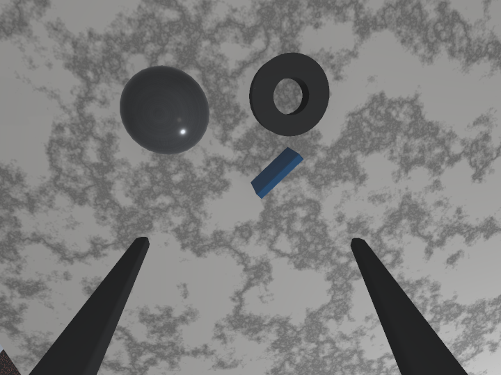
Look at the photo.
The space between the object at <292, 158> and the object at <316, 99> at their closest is 1.3cm.
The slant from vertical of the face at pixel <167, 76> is 41 deg.
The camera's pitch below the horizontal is 71 deg.
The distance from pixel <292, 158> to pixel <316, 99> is 5.7cm.
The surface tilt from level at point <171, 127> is 22 deg.
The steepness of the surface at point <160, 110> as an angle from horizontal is 6 deg.
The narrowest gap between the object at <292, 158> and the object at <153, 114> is 6.7cm.
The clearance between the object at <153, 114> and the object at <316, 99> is 3.9cm.
